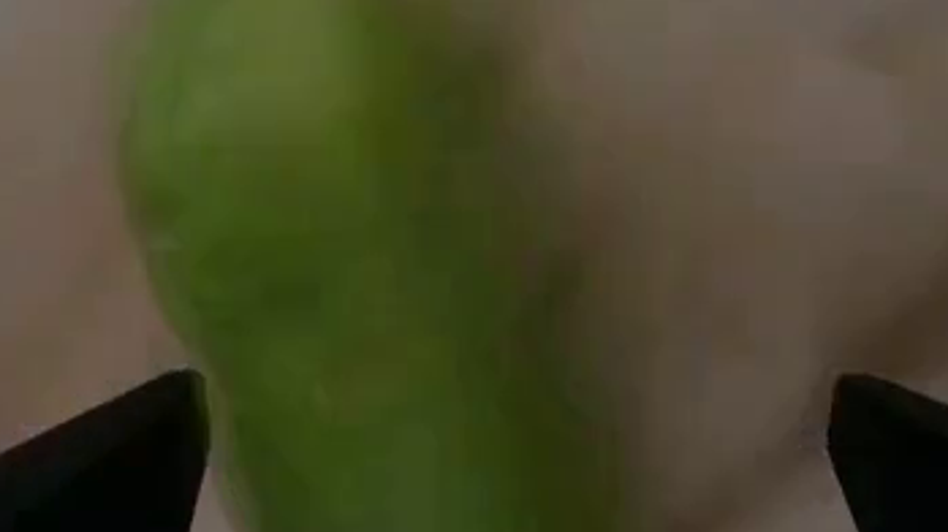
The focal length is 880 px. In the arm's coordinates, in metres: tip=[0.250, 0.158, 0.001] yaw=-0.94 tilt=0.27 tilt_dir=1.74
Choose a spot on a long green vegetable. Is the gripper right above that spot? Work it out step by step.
Long green vegetable: pixel (370, 397)
Spot straight below the gripper: (544, 407)
Offset right in the picture ≈ -0.022 m
Offset up in the picture ≈ 0.002 m
Picture right, in the arm's axes = (cos(yaw), sin(yaw)) = (cos(-0.94), sin(-0.94)) = (0.590, -0.808)
Picture up, in the arm's axes = (-sin(yaw), cos(yaw)) = (0.808, 0.590)
Move = offset right · picture right + offset up · picture up = -0.022 · (0.590, -0.808) + 0.002 · (0.808, 0.590) = (-0.011, 0.019) m
New position = tip + move = (0.250, 0.158) + (-0.011, 0.019) = (0.239, 0.177) m
Length of the move = √((-0.011)² + 0.019²) = 0.022 m
Lined up (within 0.02 m)? 0.022 ≥ 0.02, so no
